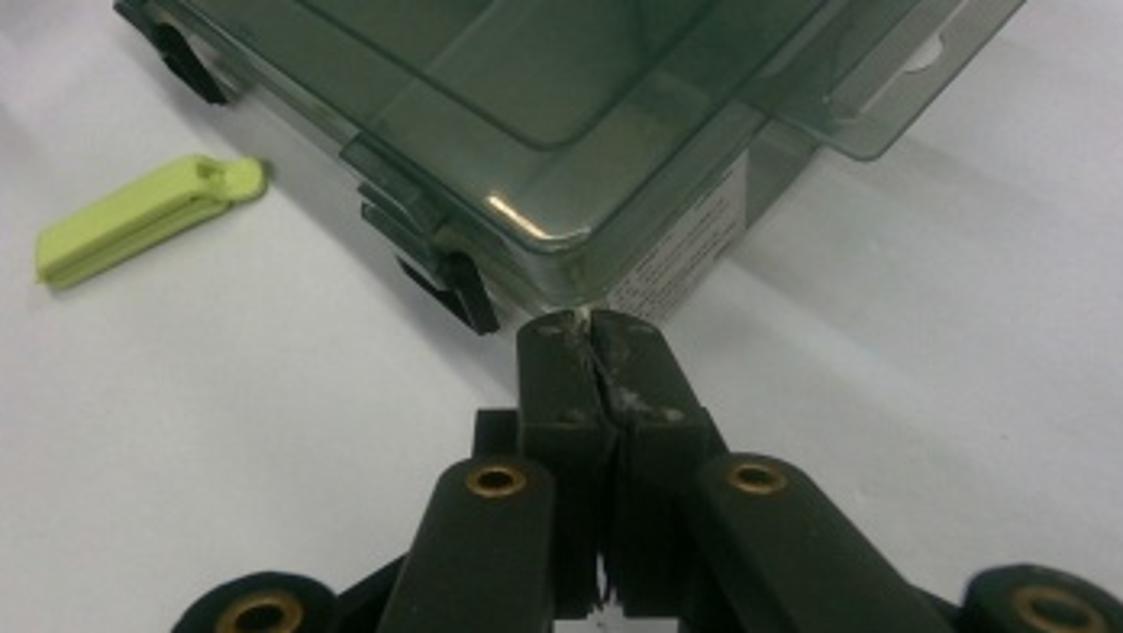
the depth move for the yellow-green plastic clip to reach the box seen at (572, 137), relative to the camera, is closer
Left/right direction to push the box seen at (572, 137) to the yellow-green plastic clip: left.
